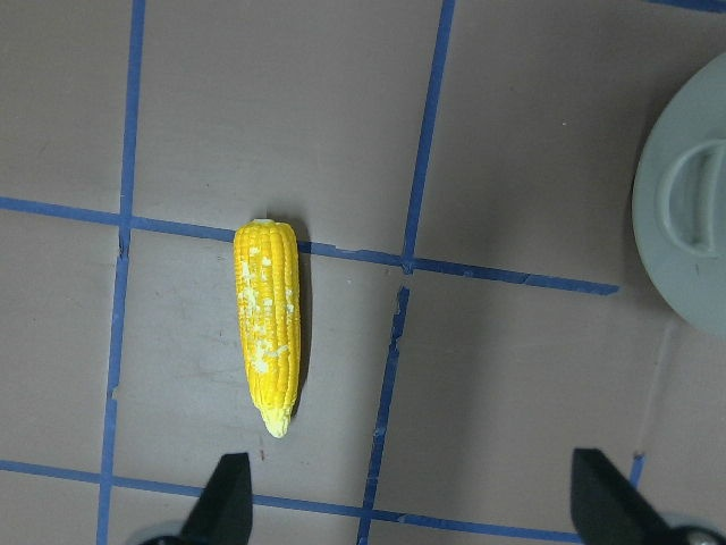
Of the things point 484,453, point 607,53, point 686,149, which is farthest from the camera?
point 484,453

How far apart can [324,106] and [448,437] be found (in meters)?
0.304

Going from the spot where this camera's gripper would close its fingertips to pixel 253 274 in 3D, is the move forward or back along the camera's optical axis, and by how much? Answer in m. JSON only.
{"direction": "forward", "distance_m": 0.234}

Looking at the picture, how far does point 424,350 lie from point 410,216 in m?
0.117

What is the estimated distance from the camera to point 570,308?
45.1 cm

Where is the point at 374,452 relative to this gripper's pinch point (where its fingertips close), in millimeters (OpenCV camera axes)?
(-5, 102, 313)

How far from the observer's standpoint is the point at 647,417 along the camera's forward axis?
18.49 inches

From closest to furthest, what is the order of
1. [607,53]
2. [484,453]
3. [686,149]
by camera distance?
[686,149]
[607,53]
[484,453]

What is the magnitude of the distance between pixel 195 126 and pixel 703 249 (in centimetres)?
37.2

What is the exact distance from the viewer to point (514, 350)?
0.457 metres

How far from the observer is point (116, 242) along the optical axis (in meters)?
0.438

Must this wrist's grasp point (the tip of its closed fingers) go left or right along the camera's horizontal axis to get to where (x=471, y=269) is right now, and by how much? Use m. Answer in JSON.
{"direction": "right", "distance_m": 0.076}

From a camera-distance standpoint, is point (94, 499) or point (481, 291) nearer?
point (481, 291)

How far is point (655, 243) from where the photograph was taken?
16.00 inches

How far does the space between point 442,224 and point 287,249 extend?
131 millimetres

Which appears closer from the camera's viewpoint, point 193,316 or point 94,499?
point 193,316

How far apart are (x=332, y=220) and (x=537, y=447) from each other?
273 millimetres

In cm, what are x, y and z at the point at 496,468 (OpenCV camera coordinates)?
(11.8, 17.6, 47.7)

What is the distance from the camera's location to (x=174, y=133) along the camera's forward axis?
1.387ft

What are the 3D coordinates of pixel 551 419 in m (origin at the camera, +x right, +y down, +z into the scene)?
(0.166, 0.129, 0.469)

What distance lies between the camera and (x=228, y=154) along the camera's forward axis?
0.426m

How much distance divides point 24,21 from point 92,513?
0.424m

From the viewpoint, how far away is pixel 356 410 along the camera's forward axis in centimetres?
46.6

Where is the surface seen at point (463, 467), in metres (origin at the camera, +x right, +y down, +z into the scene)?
(0.088, 0.174, 0.477)

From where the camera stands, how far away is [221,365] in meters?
0.458

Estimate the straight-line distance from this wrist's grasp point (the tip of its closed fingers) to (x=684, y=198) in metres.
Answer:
0.275

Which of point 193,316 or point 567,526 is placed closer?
point 193,316
